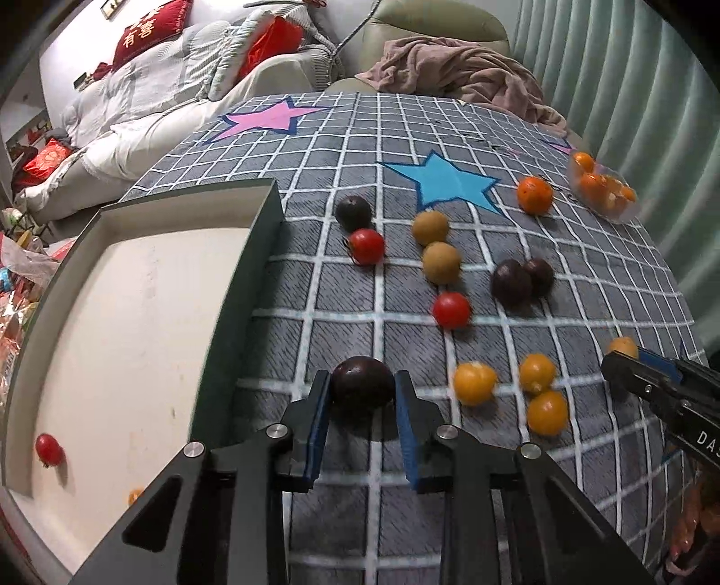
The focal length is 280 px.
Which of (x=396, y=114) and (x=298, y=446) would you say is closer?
(x=298, y=446)

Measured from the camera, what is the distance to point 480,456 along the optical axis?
0.07 meters

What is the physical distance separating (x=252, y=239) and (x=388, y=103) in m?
0.44

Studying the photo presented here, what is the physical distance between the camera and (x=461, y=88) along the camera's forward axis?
0.66 m

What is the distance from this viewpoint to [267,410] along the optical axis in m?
0.12

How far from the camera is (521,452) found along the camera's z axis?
2.50 inches

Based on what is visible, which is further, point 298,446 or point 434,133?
point 434,133

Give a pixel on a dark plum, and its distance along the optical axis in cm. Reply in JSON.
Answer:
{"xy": [362, 381], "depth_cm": 11.0}

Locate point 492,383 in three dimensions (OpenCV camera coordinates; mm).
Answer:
(61, 36, 118)

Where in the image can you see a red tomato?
[48,449]

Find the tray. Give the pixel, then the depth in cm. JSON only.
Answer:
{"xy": [266, 234], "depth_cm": 16.6}

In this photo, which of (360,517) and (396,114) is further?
(396,114)

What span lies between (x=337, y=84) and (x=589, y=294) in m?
0.94

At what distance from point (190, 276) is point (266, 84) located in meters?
0.85

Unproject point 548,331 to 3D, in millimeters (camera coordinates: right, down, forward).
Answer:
(121, 15, 152)

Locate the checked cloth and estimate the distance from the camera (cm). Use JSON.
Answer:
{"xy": [342, 288], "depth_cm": 16.5}

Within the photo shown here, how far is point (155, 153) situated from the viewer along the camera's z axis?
2.600 ft

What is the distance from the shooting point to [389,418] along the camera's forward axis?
0.12 m

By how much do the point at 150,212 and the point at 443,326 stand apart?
0.26 meters

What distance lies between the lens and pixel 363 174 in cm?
23.8

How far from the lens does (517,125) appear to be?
16.46 inches
